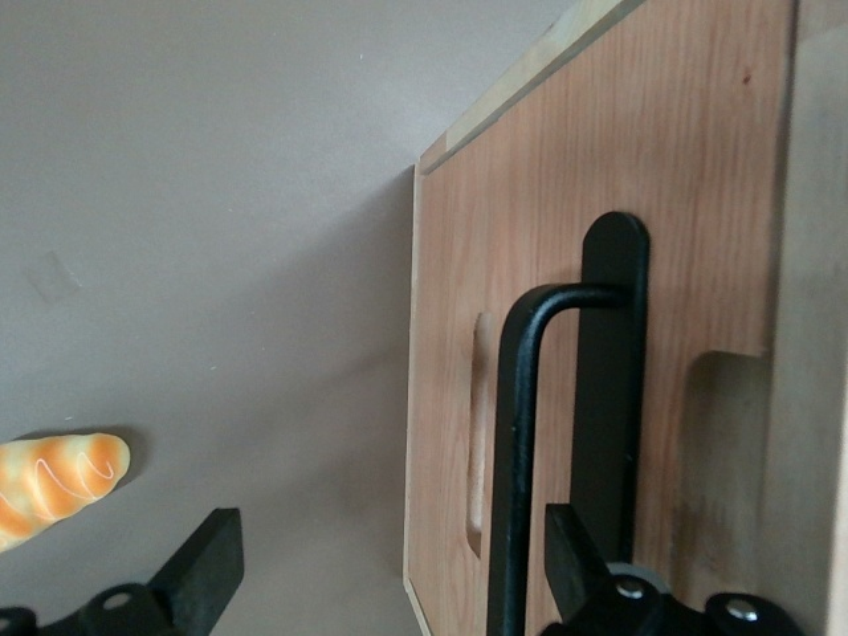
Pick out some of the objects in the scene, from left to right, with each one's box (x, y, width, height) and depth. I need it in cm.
toy bread: [0, 433, 130, 120]; 31.1 cm
black door handle: [486, 212, 163, 424]; 14.4 cm

